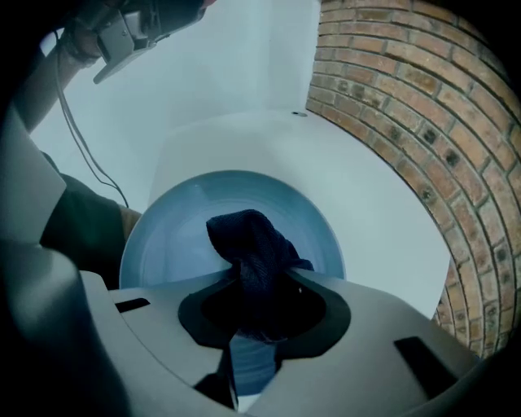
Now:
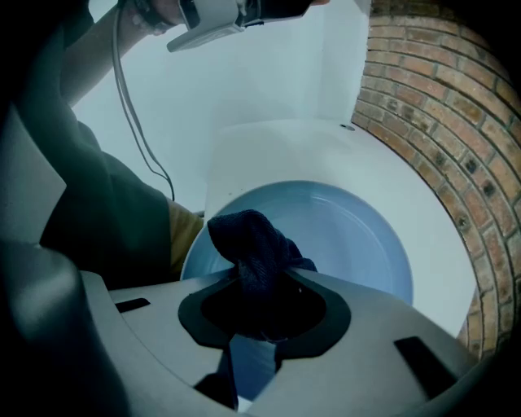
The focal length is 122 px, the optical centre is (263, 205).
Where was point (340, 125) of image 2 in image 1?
[292, 113]
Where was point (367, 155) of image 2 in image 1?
[313, 138]
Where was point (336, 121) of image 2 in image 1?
[289, 109]
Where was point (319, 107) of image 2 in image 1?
[270, 97]
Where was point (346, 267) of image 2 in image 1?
hidden
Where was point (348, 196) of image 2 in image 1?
[268, 179]
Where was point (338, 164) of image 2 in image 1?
[277, 150]
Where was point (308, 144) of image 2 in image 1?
[251, 135]
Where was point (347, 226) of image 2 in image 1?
[270, 208]
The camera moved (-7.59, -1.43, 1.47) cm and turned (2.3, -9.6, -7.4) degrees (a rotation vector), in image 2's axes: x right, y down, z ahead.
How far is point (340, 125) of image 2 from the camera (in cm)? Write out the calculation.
In image 1: (292, 113)
Lens distortion: too large to triangulate
Depth ≈ 40.3 cm
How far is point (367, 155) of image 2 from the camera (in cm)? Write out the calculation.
In image 1: (313, 138)
Lens distortion: too large to triangulate
Depth ≈ 26.4 cm
